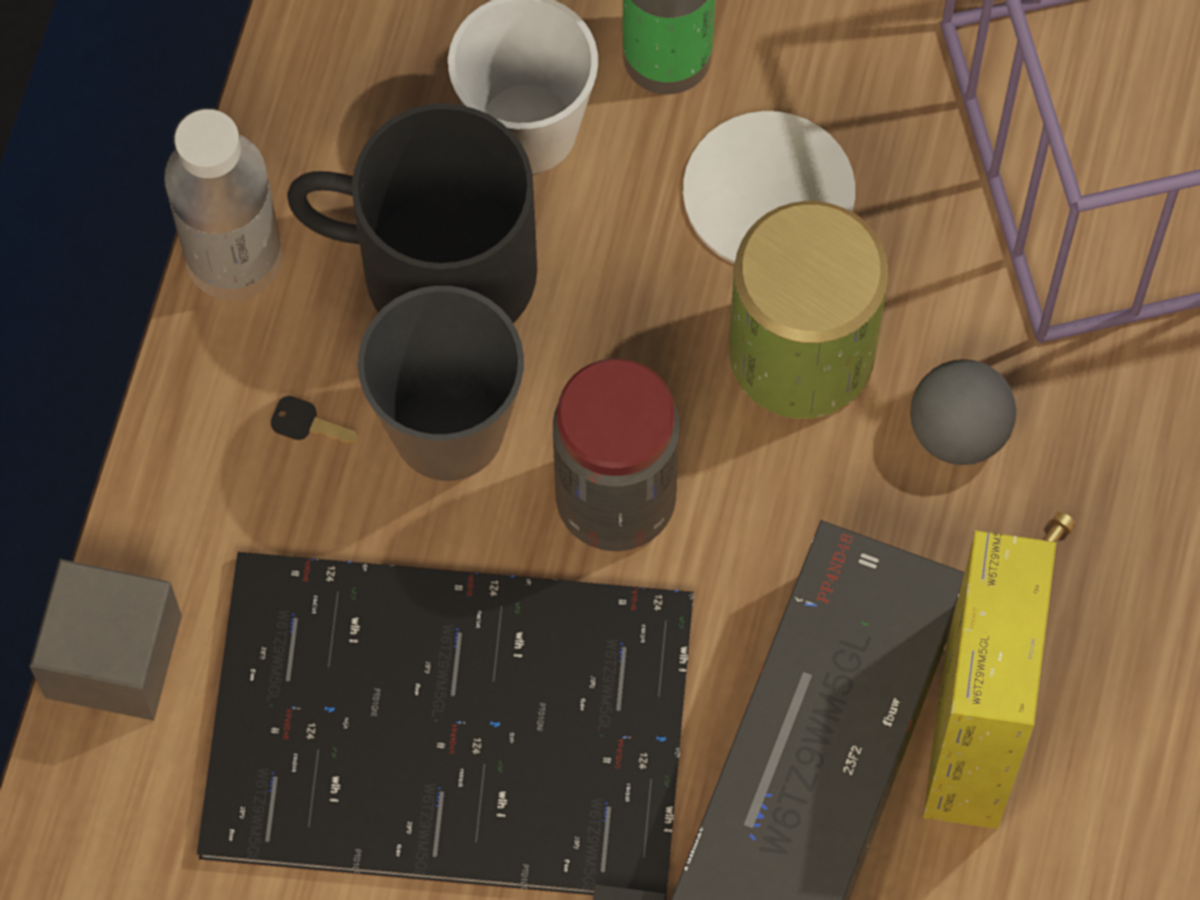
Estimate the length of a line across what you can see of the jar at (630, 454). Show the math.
True size ≈ 5.8 cm
Opposite edges: (554, 454), (677, 454)
Apparent size = 677 − 554 = 123 px
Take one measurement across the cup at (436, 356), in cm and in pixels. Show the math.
True size ≈ 9.5 cm
Opposite edges: (401, 296), (495, 455)
Apparent size = √((495 − 401)² + (455 − 296)²) = 185 px
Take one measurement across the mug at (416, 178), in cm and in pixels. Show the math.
True size ≈ 9.2 cm
Opposite edges: (407, 292), (422, 106)
Apparent size = √((422 − 407)² + (292 − 106)²) = 187 px
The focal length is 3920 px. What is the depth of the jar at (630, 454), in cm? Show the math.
Distance from the camera = focal length × true size / apparent size = 3920 × 5.8 / 123 = 184.8 cm
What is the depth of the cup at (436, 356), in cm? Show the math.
Distance from the camera = focal length × true size / apparent size = 3920 × 9.5 / 185 = 201.3 cm
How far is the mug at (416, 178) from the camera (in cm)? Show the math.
Distance from the camera = focal length × true size / apparent size = 3920 × 9.2 / 187 = 192.9 cm
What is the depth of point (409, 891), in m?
1.881
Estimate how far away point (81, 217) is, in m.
2.708
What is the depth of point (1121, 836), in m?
1.889
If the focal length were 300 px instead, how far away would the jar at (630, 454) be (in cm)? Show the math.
Distance from the camera = focal length × true size / apparent size = 300 × 5.8 / 123 = 14.1 cm
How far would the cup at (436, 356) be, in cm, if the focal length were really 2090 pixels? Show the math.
Distance from the camera = focal length × true size / apparent size = 2090 × 9.5 / 185 = 107.3 cm
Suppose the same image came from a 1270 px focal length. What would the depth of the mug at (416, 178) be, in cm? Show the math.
Distance from the camera = focal length × true size / apparent size = 1270 × 9.2 / 187 = 62.5 cm
